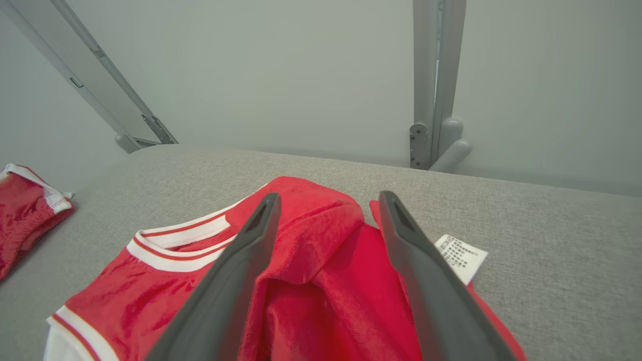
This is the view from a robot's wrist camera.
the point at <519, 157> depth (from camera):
428 mm
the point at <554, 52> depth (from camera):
316 mm
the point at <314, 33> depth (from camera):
433 mm
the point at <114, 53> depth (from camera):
699 mm
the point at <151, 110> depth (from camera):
839 mm
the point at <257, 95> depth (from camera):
597 mm
